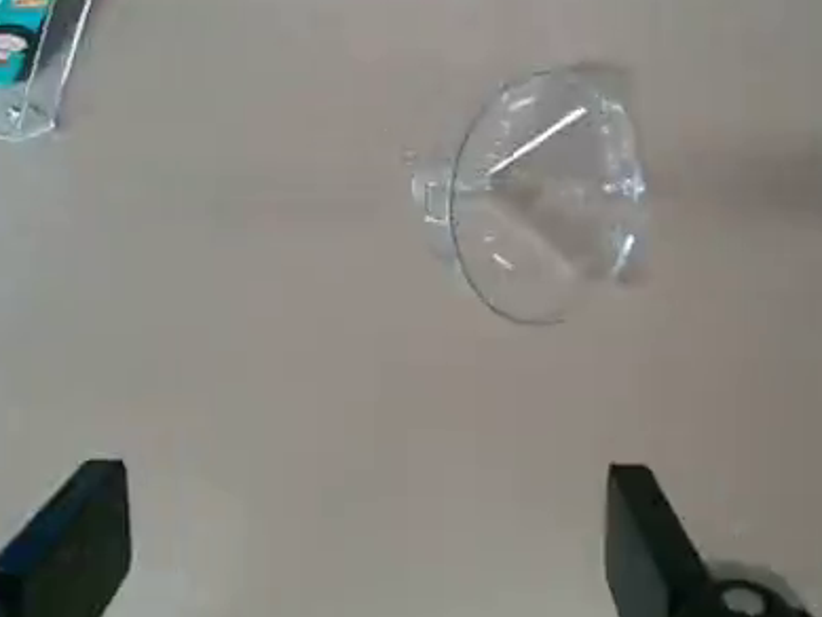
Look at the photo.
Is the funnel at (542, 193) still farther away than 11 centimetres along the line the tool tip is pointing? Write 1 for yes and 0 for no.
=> 1
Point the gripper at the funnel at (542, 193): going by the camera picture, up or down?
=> In the picture, up.
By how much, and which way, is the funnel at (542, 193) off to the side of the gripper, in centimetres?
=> Estimate: 6.8 centimetres to the right.
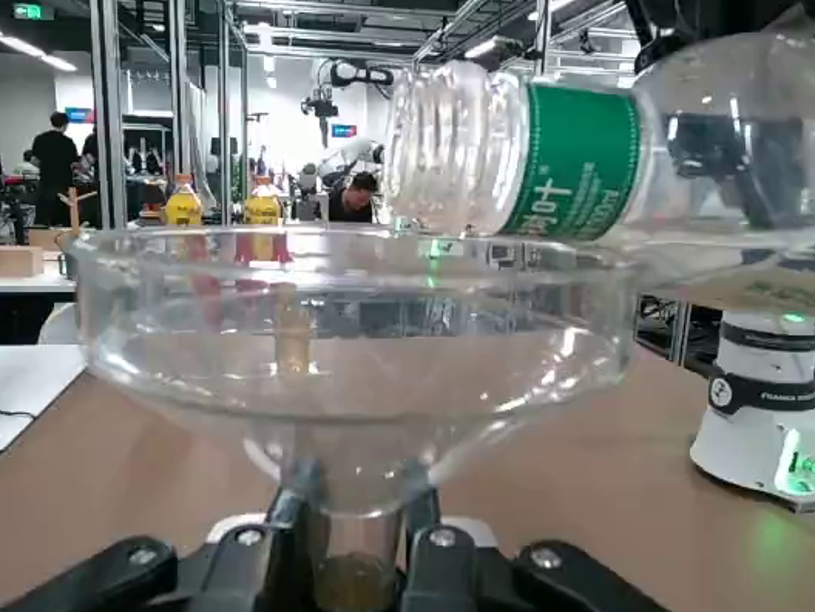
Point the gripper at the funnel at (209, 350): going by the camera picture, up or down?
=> In the picture, up.
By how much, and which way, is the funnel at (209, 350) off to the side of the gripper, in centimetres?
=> Estimate: 2.2 centimetres to the left.
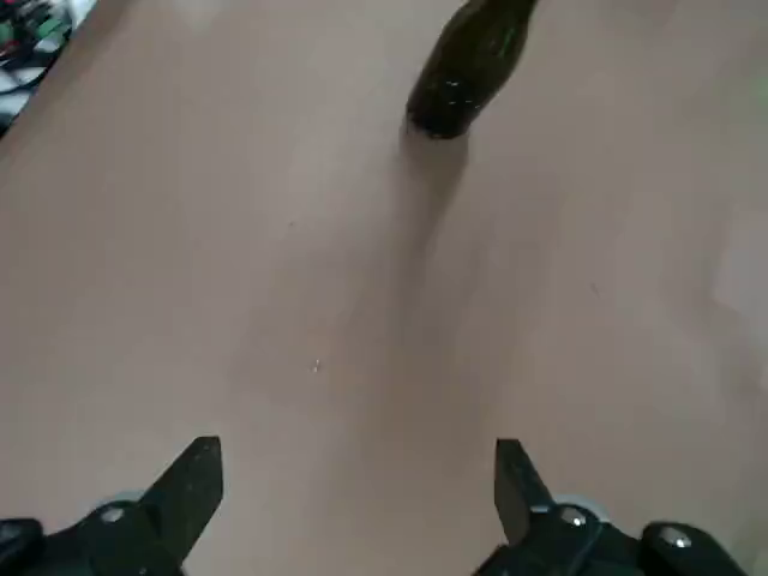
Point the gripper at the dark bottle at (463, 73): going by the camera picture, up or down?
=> In the picture, up.
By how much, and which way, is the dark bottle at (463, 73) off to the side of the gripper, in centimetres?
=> Estimate: 8.1 centimetres to the right.
